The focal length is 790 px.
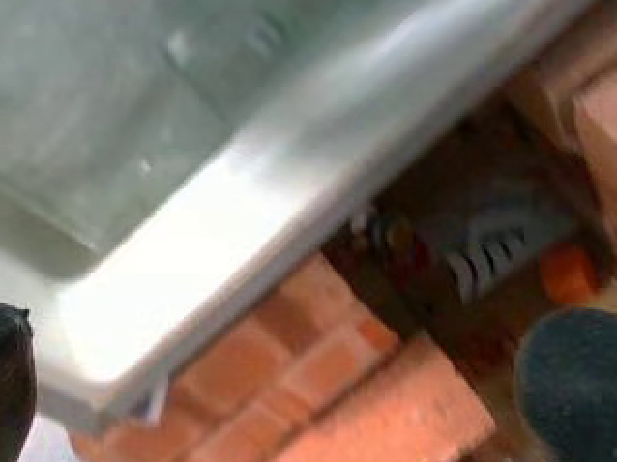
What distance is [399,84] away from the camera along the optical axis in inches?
17.08

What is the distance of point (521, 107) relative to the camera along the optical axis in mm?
498

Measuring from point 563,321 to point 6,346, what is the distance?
0.216 ft

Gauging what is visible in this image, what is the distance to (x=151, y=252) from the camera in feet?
1.524

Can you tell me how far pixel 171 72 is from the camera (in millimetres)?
446

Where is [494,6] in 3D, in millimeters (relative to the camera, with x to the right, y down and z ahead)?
(96, -115, 427)

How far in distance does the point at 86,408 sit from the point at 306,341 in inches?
5.90

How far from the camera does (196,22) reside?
43.8 centimetres

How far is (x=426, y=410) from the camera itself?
0.522m

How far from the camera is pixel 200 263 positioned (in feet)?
1.447

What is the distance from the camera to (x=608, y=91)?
1.404ft

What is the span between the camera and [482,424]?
50.0 centimetres

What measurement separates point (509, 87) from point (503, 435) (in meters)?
0.222

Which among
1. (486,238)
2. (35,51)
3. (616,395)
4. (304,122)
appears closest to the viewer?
(616,395)

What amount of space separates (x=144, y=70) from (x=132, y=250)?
0.354 feet

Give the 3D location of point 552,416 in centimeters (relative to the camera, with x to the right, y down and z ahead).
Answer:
(2.8, 2.2, 9.2)

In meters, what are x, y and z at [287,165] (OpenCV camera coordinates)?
(-0.012, -0.036, 0.446)

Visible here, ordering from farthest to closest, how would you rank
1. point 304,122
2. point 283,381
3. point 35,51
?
1. point 283,381
2. point 304,122
3. point 35,51

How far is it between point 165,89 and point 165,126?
2.2 centimetres

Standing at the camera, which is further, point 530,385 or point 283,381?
point 283,381

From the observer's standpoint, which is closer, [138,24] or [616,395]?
[616,395]

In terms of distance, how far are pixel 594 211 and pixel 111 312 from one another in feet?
1.057

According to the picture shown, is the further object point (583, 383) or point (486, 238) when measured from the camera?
point (486, 238)
